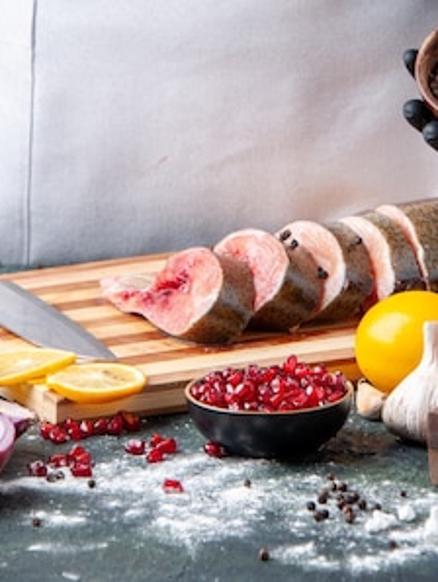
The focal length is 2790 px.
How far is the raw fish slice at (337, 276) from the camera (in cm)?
180.0
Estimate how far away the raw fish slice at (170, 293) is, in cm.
176.3
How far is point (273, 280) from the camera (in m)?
1.77
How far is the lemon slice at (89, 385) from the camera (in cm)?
164.4
